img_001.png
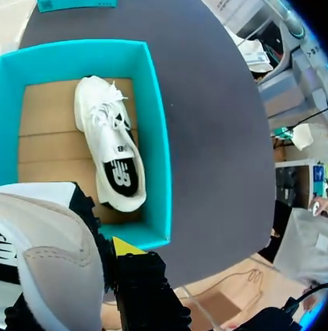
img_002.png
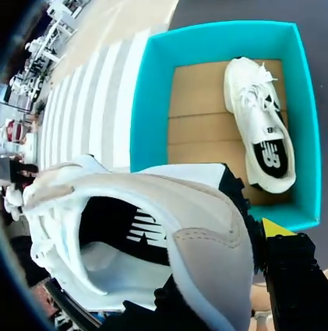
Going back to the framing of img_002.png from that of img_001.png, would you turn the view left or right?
left

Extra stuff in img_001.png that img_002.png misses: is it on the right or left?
right

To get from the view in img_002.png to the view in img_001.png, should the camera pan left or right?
right

